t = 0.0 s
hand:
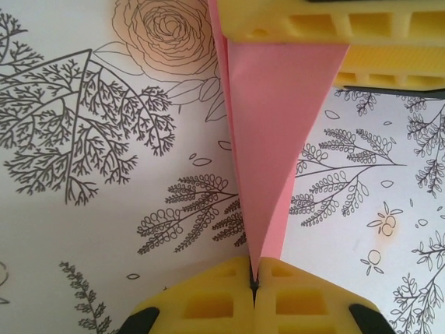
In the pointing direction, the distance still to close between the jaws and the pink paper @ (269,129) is 13 mm.
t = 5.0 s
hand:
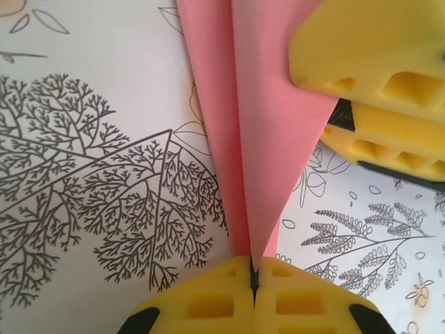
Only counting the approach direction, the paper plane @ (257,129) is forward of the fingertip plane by 15 mm.
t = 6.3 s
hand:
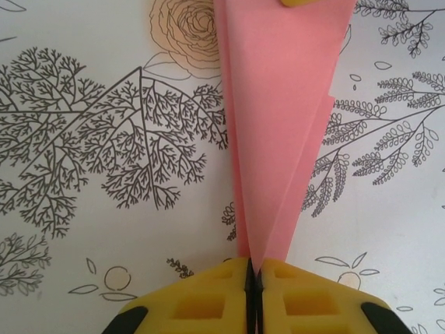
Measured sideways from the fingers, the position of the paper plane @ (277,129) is 8 mm right.
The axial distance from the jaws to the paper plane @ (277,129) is 24 mm.
